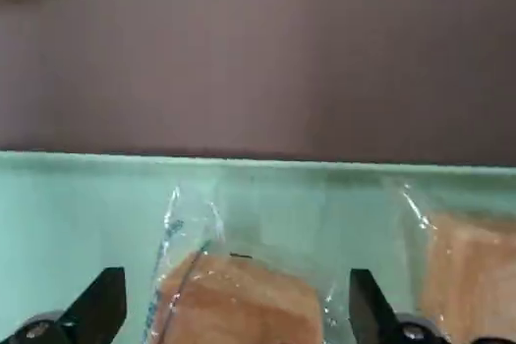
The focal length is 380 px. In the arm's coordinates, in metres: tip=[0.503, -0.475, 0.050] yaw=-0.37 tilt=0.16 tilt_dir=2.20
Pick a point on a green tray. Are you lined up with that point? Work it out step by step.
Green tray: at (36, 221)
Spot straight below the gripper: (258, 241)
Gap right in the picture ≈ -0.133 m
Gap up in the picture ≈ 0.006 m
Picture right, in the arm's axes = (cos(yaw), sin(yaw)) = (cos(-0.37), sin(-0.37)) = (0.932, -0.362)
Picture up, in the arm's axes = (-sin(yaw), cos(yaw)) = (0.362, 0.932)
Move = gap right × picture right + gap up × picture up = -0.133 × (0.932, -0.362) + 0.006 × (0.362, 0.932) = (-0.122, 0.054) m
New position = tip + move = (0.503, -0.475) + (-0.122, 0.054) = (0.381, -0.421) m
Distance to move = √((-0.122)² + 0.054²) = 0.133 m
Lined up (within 0.02 m)? 0.133 ≥ 0.02, so no
